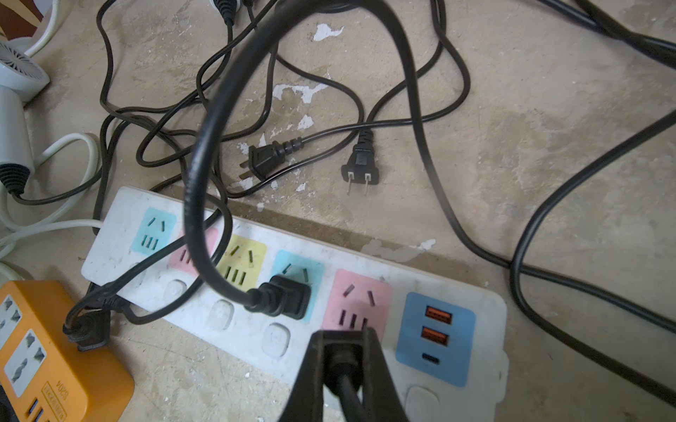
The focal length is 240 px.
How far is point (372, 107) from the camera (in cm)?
20.3
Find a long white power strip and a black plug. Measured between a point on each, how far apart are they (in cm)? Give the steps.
Long white power strip: pixel (437, 320), depth ≈ 12.5 cm
Black plug: pixel (360, 172), depth ≈ 17.3 cm
Offset across the image ≈ 8.8 cm
Depth offset = 17.3 − 12.5 = 4.8 cm
Total distance = √(offset across the image² + depth offset²) = √(8.8² + 4.8²) = 10.0 cm
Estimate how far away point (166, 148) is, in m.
0.25
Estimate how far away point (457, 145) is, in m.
0.18
